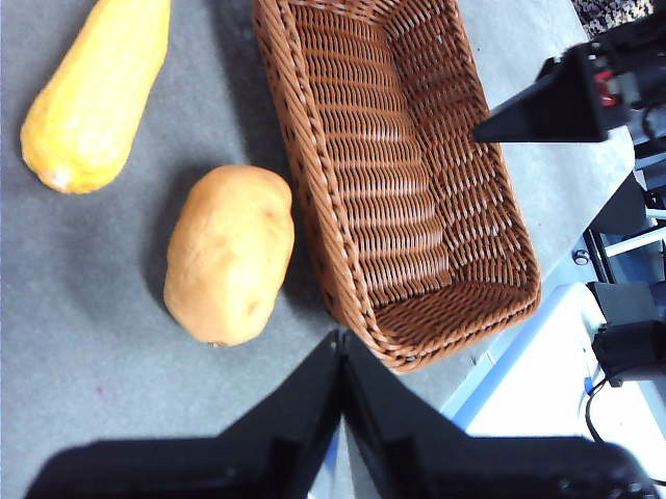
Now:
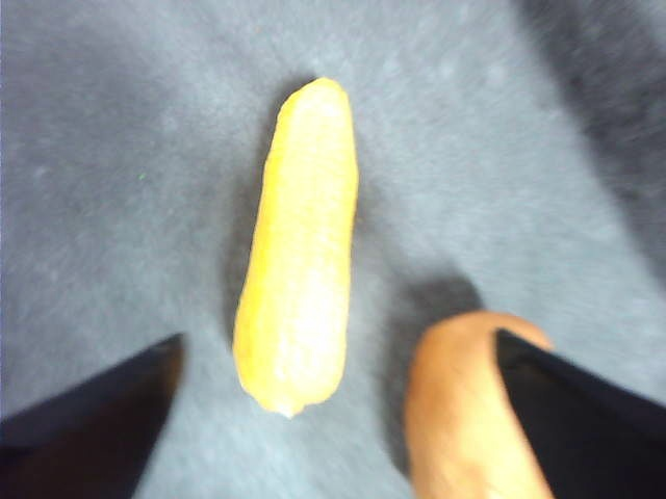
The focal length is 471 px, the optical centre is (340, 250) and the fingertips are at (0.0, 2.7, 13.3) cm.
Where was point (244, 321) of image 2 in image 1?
[45, 92]
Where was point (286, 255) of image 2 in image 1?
[98, 57]
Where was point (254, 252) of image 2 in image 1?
[67, 53]
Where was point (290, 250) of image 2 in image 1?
[102, 55]
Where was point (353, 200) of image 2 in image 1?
[160, 60]
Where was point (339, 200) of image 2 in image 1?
[150, 49]
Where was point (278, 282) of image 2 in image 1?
[86, 70]
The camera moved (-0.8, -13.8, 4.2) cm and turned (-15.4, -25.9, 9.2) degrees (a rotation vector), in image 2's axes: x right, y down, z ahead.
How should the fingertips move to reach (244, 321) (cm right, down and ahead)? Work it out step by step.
In image 1: (45, 92)
Lens distortion: small
With the camera's turn undone = (45, 92) rotated by (15.4, 25.9, -9.2) degrees = (244, 8)
Shift in y = 8 - 321 = -313 px
Pixels from centre = 8 - 250 = -242 px
Depth = (focal length * move down - pixels from centre * move ahead) / shift = (471 * (-13.8) - (-242) * 4.2) / (-313) = (-6499.8 - (-1016.4)) / (-313) = -5483.4 / (-313) = 17.5 cm
Right of the camera = (x - centre x) * depth / focal length = (244 - 340) * 17.5 / 471 = -3.6 cm
Down from the camera = (y - centre y) * depth / focal length = (321 - 250) * 17.5 / 471 = 2.6 cm
Offset = (right, down, depth) - fingertips = (-3.6, 2.6, 17.5) - (0.0, 2.7, 13.3) = (-3.6, -0.1, 4.2) cm
Would closing now pinch that exact spot? no
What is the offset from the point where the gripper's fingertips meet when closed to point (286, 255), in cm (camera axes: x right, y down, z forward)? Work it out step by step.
In image 1: (98, 57)
Lens distortion: small
With the camera's turn undone = (98, 57) rotated by (15.4, 25.9, -9.2) degrees = (277, -46)
Shift in y = -46 - 255 = -301 px
Pixels from centre = -46 - 250 = -296 px
Depth = (focal length * move down - pixels from centre * move ahead) / shift = (471 * (-13.8) - (-296) * 4.2) / (-301) = (-6499.8 - (-1243.2)) / (-301) = -5256.6 / (-301) = 17.5 cm
Right of the camera = (x - centre x) * depth / focal length = (286 - 340) * 17.5 / 471 = -2.0 cm
Down from the camera = (y - centre y) * depth / focal length = (255 - 250) * 17.5 / 471 = 0.2 cm
Offset = (right, down, depth) - fingertips = (-2.0, 0.2, 17.5) - (0.0, 2.7, 13.3) = (-2.0, -2.5, 4.2) cm
Would closing now pinch that exact spot? no
